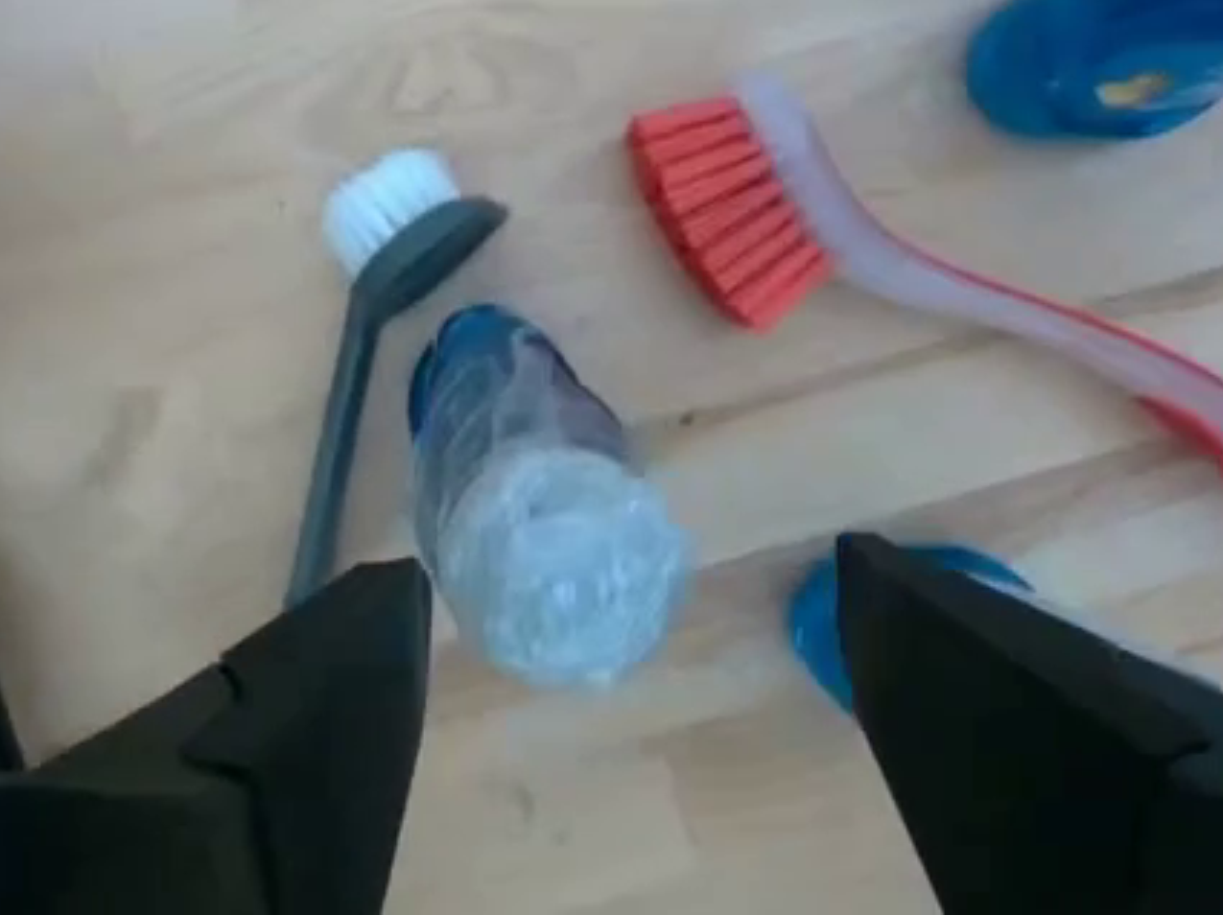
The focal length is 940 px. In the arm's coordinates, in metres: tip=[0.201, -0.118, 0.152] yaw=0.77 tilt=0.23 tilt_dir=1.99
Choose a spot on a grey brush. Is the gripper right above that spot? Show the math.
Grey brush: pixel (364, 312)
Spot straight below the gripper: (586, 503)
Error right in the picture ≈ -0.046 m
Error up in the picture ≈ 0.025 m
Picture right, in the arm's axes = (cos(yaw), sin(yaw)) = (cos(0.77), sin(0.77)) = (0.718, 0.696)
Picture up, in the arm's axes = (-sin(yaw), cos(yaw)) = (-0.696, 0.718)
Move = error right × picture right + error up × picture up = -0.046 × (0.718, 0.696) + 0.025 × (-0.696, 0.718) = (-0.050, -0.014) m
New position = tip + move = (0.201, -0.118) + (-0.050, -0.014) = (0.151, -0.132) m
Distance to move = √((-0.050)² + (-0.014)²) = 0.052 m
Lined up (within 0.02 m)? 0.052 ≥ 0.02, so no
